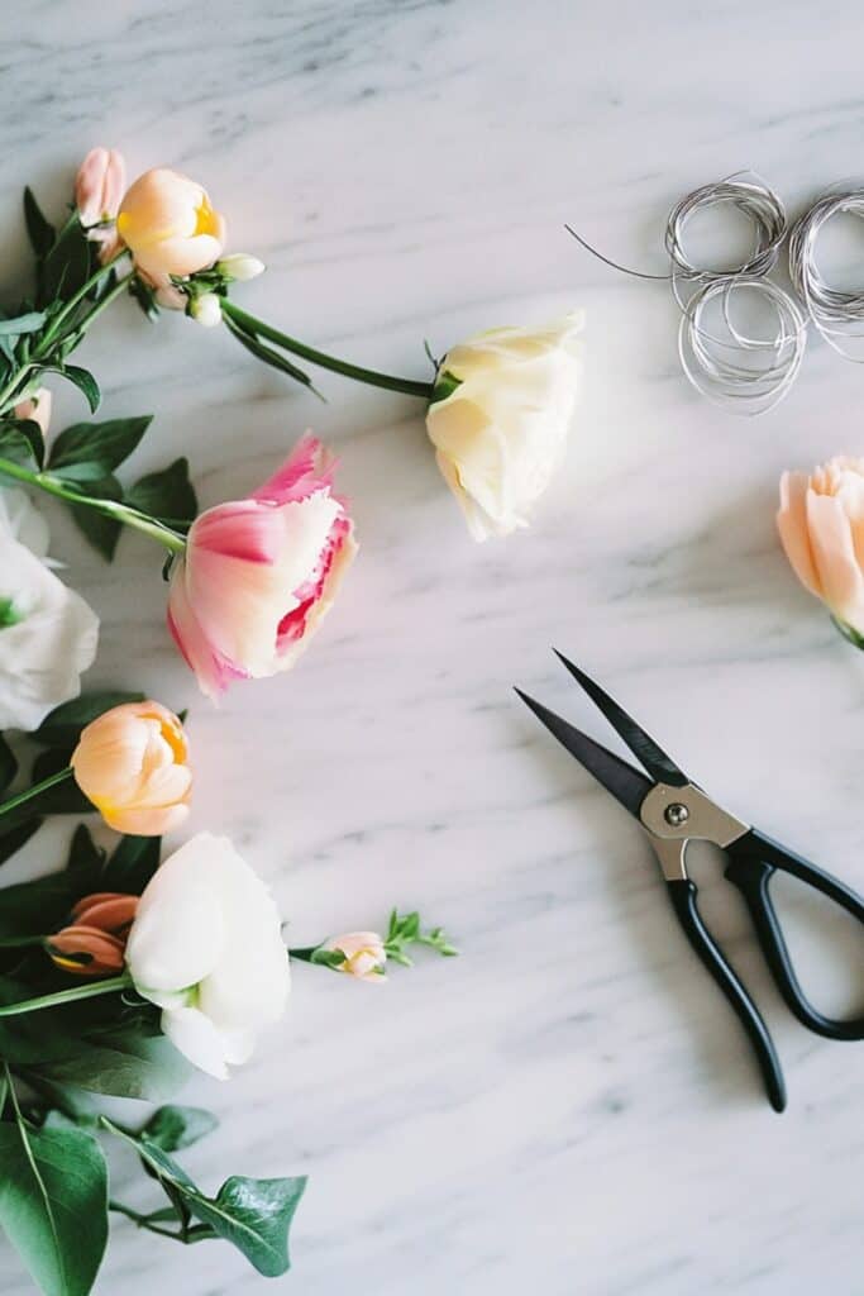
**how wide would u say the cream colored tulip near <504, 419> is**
1.8 in

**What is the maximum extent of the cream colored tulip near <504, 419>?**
2.7 in

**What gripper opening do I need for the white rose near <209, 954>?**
2.0 in

